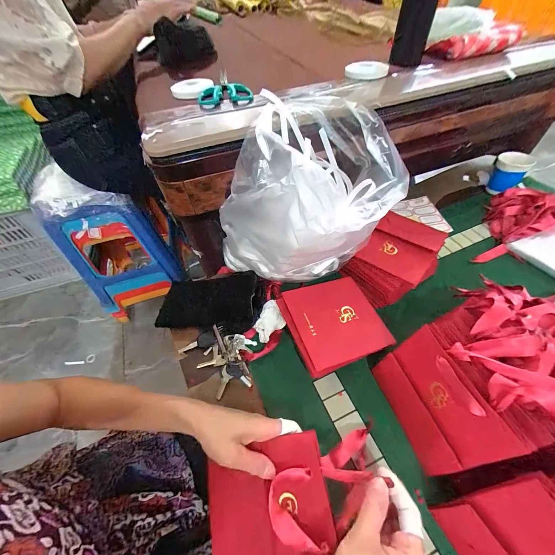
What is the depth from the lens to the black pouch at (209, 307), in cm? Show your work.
Edges: (161, 306), (264, 302)
Actual size across the view ~ 19.9 cm
Size in the image = sqrt((264 - 161)**2 + (306 - 302)**2) = 103 px
Focal length ~ 250 px
Distance = focal length * actual size / size in the image = 250 * 19.9 / 103 = 48.3 cm
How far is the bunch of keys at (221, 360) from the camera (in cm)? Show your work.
Edges: (201, 329), (251, 388)
Actual size across the view ~ 13.5 cm
Size in the image = sqrt((251 - 201)**2 + (388 - 329)**2) = 77 px
Distance = focal length * actual size / size in the image = 250 * 13.5 / 77 = 43.8 cm
